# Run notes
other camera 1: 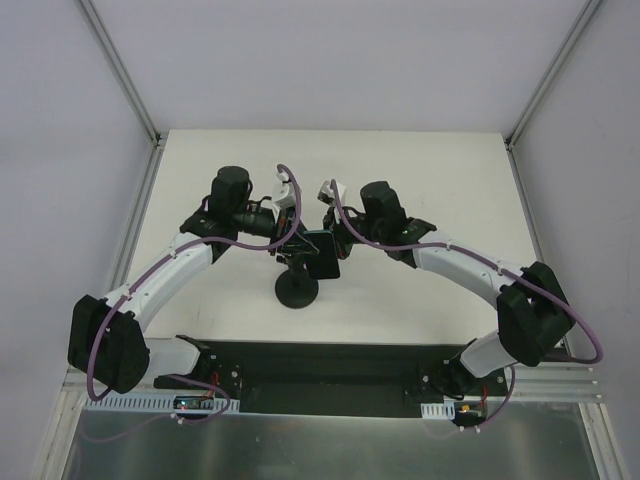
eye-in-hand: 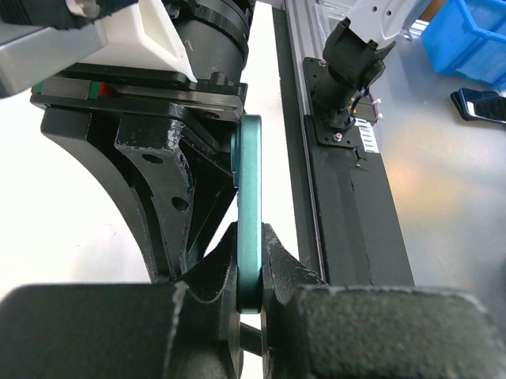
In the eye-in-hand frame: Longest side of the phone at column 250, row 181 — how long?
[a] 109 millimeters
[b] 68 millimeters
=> [b] 68 millimeters
